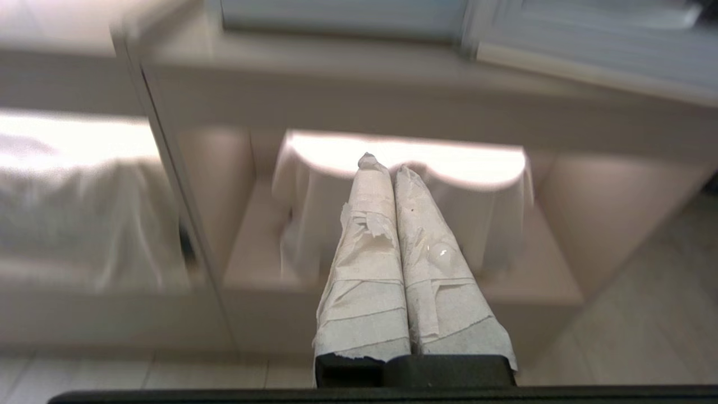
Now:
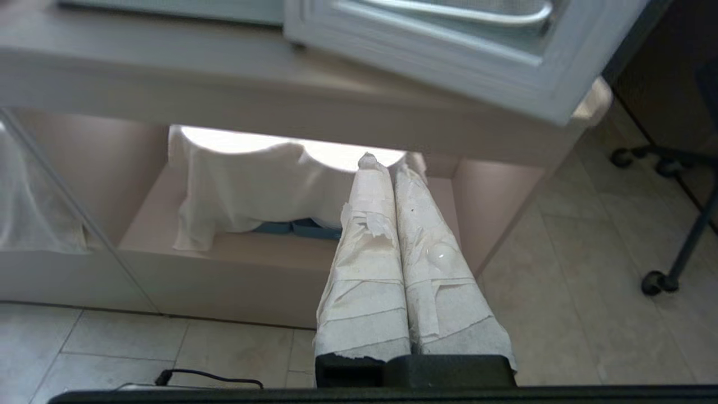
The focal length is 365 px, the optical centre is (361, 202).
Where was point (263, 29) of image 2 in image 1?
[433, 45]
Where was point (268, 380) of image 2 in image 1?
out of view
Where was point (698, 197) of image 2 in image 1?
out of view
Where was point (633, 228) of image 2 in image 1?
[692, 244]
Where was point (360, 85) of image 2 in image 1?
[551, 88]
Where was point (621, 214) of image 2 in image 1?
[677, 230]
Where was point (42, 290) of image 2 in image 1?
[120, 335]
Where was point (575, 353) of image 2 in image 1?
[671, 377]
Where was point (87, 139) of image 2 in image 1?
[211, 166]
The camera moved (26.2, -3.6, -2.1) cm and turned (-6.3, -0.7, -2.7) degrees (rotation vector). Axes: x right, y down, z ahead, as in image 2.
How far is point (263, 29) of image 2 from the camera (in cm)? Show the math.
In image 1: (433, 45)
Lens distortion: small
With the camera's turn undone = (433, 45) rotated by (6.3, 0.7, 2.7) degrees = (451, -2)
Disparity in x = 451 - 263 = 188 px
Pixels from centre = 451 - 361 = 90 px
Depth = (focal length · move right - pixels from centre · move ahead) / disparity = (365 · 26.2 - 90 · (-2.1)) / 188 = (9563 - (-189)) / 188 = 9752 / 188 = 51.9 cm
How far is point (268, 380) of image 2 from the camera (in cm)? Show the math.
In image 1: out of view, so can't triangulate
Estimated depth ≈ 104.9 cm
